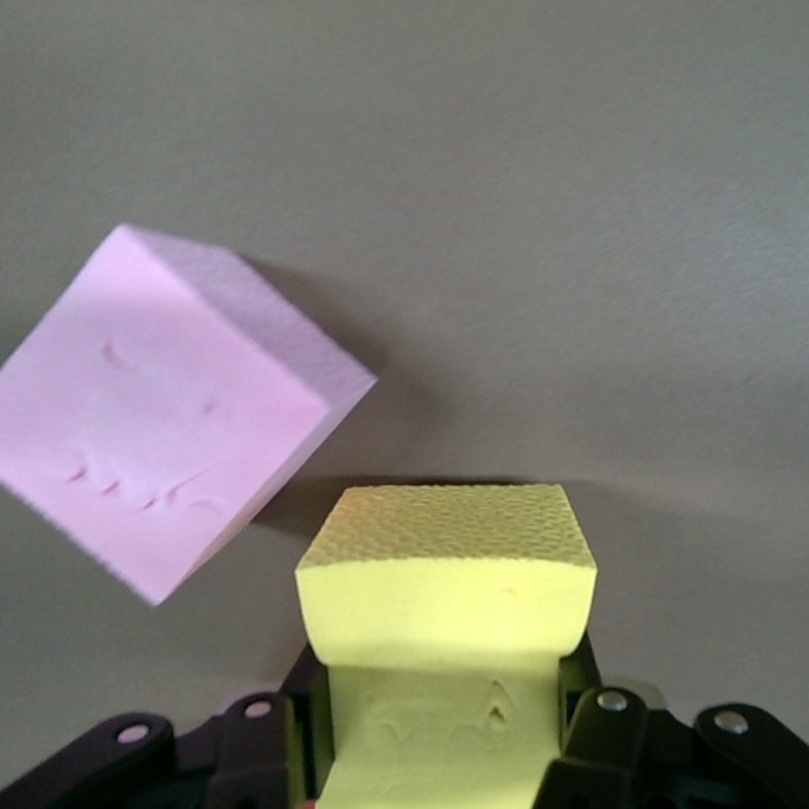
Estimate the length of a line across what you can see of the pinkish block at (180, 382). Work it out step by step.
True size ≈ 8.3 cm
Edges: (60, 528), (264, 281)
Size in pixels = √((264 - 60)² + (528 - 281)²) = 320 px
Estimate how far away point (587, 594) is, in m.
0.13
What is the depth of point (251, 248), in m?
0.20
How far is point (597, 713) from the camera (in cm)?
11.1
